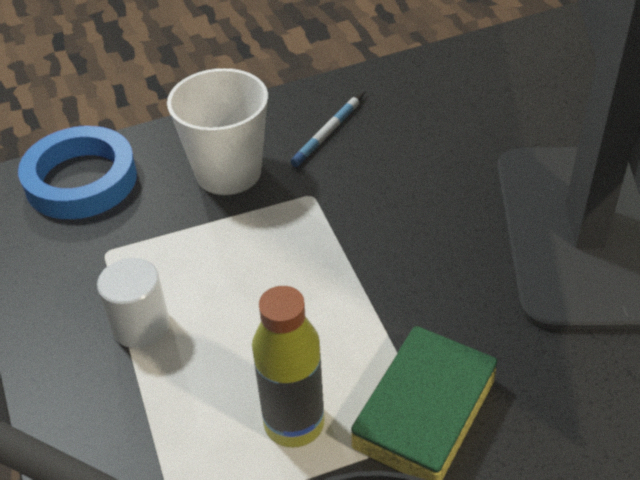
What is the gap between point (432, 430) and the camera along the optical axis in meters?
0.640

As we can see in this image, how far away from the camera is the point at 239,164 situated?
830 millimetres

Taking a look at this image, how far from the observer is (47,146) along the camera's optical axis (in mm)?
883

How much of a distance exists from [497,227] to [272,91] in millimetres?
302

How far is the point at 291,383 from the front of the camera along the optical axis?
1.992 ft

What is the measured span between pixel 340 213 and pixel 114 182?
8.39 inches

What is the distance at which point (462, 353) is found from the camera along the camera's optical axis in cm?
68.6

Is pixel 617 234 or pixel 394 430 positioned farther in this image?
pixel 617 234

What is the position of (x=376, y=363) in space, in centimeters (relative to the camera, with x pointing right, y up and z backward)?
(4.5, -9.8, -71.6)

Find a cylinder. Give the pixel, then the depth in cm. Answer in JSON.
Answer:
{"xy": [134, 302], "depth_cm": 69.5}

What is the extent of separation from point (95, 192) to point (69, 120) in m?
1.484

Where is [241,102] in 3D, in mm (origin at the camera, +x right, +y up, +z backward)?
(-75, 132, -863)

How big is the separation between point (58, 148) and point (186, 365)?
297mm

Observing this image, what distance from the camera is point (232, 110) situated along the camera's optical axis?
87.1 cm

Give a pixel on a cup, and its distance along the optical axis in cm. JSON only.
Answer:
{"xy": [226, 147], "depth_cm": 80.6}

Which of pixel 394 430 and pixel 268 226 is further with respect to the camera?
pixel 268 226

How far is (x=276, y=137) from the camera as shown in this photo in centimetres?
91.7

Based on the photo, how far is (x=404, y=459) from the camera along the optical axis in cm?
63.3

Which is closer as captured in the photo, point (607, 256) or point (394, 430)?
point (394, 430)
